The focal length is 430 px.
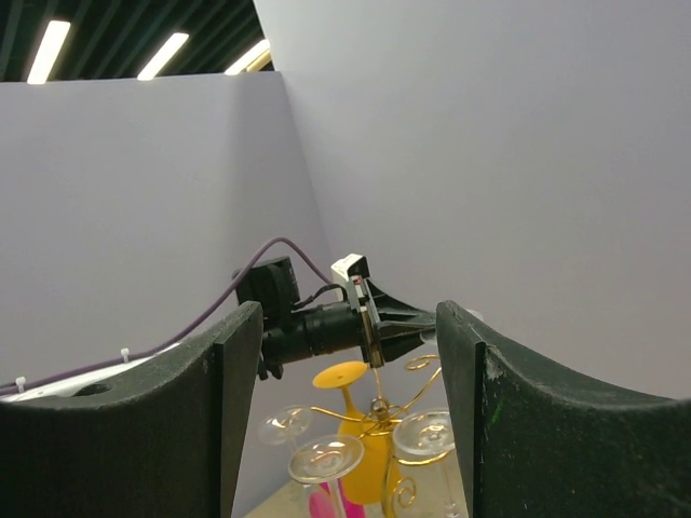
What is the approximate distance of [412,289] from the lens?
94.6cm

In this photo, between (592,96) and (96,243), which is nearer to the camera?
(592,96)

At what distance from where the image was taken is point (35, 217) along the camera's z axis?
0.72 meters

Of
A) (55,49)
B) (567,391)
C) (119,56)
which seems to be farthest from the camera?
(119,56)

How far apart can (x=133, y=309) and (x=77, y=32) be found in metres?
2.41

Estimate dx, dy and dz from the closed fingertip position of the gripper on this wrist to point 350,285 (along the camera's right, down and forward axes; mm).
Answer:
(-2, 8, 348)

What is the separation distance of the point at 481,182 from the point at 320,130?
425mm

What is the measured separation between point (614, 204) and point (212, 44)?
9.429ft

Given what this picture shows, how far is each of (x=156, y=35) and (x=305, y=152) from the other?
7.003 feet

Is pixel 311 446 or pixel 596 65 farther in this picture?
pixel 596 65

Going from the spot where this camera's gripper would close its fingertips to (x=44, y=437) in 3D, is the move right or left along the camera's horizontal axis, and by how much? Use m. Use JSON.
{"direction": "left", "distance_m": 0.035}

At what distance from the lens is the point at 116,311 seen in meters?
0.78

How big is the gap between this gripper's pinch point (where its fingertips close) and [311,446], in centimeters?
28.8

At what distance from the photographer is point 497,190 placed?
739 mm

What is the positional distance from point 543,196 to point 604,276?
0.513 feet

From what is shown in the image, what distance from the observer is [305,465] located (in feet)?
1.21

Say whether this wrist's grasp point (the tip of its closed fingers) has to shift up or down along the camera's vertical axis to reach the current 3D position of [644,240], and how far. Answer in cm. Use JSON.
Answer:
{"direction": "up", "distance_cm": 5.1}

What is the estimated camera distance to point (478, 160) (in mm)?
744

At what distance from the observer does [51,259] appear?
72.8 centimetres

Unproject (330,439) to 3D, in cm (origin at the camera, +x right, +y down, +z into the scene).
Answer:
(-2.0, 16.2, 39.2)

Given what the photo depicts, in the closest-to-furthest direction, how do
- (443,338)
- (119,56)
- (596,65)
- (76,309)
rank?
(443,338)
(596,65)
(76,309)
(119,56)

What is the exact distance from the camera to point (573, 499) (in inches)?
2.53

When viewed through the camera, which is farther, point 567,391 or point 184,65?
point 184,65

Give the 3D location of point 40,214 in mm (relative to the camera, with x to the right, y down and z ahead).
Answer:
(-540, -87, 725)

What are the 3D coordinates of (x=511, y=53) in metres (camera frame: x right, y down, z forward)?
(0.246, -0.328, 0.651)

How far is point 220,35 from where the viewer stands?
2710mm

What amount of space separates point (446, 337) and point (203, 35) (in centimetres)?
307.5
